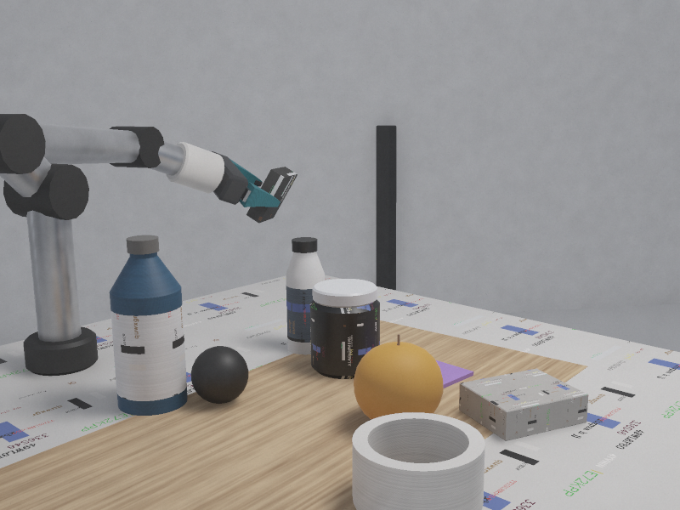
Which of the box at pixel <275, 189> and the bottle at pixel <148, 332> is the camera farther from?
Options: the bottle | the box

the box

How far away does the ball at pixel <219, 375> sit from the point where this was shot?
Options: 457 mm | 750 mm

750 mm

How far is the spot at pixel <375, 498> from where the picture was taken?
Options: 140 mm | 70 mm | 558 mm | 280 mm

558 mm

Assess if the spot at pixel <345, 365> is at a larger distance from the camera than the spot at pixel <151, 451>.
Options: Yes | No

Yes

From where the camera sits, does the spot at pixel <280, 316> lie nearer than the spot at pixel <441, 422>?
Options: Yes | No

No

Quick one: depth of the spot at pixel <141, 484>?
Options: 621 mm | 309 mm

621 mm

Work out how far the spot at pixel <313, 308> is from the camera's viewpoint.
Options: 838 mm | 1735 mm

838 mm

